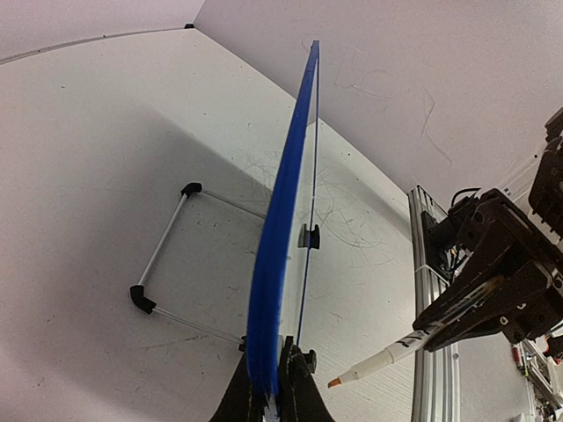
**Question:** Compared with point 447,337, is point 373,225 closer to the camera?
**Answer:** Nope

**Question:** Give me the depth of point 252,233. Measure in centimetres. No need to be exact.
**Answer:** 34 centimetres

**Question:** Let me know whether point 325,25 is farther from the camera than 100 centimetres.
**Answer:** Nope

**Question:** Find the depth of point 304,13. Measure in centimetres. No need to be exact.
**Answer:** 61 centimetres

